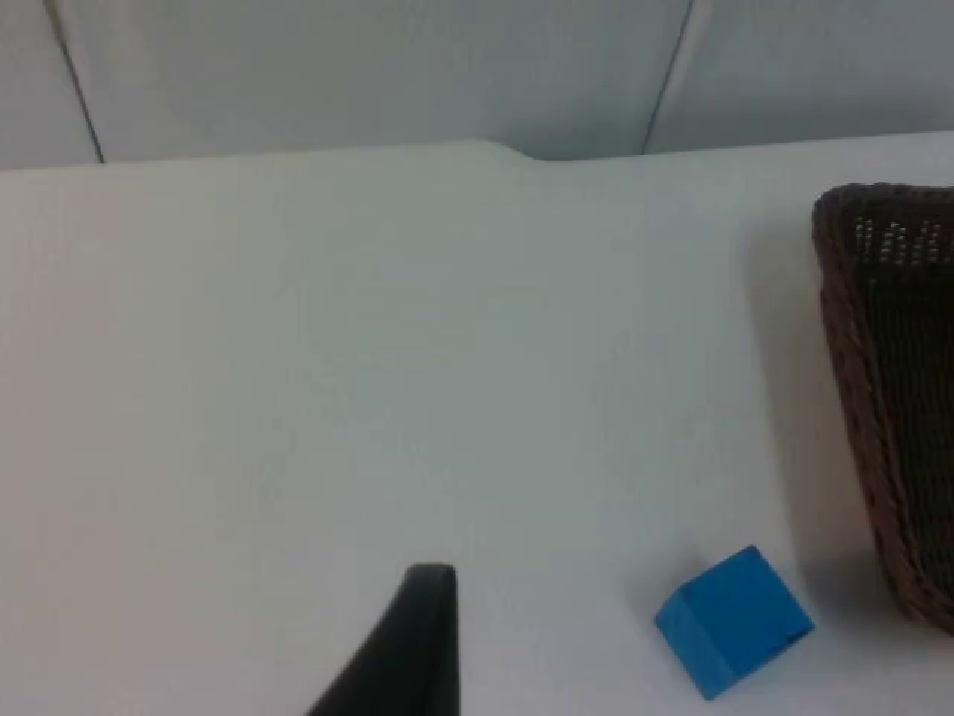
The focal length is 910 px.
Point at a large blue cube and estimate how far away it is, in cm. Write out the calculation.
Position in the image: (734, 619)
Opposite edges: (677, 656), (785, 584)
Span in the image = √((785 − 677)² + (656 − 584)²) = 130 px
True span ≈ 6.7 cm
Depth = focal length × true span ÷ span in the image = 910 × 6.7 ÷ 130 = 46.9 cm
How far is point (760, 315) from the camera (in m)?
0.612
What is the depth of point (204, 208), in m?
0.618
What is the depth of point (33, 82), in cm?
56.0
